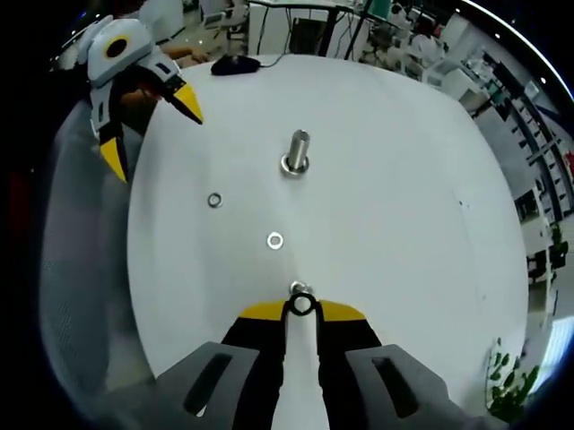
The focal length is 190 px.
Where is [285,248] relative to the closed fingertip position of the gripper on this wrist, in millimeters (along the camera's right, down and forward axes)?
(-13, -29, 86)

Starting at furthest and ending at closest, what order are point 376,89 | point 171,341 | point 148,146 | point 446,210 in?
point 376,89 > point 446,210 > point 148,146 > point 171,341

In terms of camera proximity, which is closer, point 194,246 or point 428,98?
point 194,246

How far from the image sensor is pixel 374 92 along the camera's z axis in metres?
0.350

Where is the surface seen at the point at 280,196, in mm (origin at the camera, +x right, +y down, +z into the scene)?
(-17, -27, 230)

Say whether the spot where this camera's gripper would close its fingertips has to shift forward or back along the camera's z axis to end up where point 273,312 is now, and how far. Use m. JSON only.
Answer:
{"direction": "back", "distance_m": 0.038}

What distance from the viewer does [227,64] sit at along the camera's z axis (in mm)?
287

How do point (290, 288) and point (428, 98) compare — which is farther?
point (428, 98)

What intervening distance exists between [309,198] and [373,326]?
0.596 feet

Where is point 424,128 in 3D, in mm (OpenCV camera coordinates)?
(315, -218, 341)

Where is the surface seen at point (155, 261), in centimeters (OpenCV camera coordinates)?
(-16.8, 5.1, 18.3)

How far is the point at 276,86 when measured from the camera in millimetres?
305

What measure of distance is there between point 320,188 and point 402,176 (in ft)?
0.491

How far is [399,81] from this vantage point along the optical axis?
41.5 centimetres

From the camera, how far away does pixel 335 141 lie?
0.272m

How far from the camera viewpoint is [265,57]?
348mm

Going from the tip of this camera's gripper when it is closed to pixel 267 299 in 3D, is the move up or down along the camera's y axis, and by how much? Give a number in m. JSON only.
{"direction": "down", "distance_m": 0.025}

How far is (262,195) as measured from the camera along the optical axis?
0.228 m

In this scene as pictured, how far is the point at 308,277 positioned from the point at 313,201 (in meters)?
0.092

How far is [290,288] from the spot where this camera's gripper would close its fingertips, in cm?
7.4

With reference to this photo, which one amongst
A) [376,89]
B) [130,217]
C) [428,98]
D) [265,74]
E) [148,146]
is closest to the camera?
[130,217]

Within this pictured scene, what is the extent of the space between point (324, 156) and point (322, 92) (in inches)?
6.73

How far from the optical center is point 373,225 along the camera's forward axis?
0.773ft

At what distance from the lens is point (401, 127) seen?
0.319 m

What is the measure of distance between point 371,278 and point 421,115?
17.72 inches

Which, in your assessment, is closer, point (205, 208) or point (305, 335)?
point (305, 335)

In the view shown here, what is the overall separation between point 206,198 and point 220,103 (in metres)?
0.189
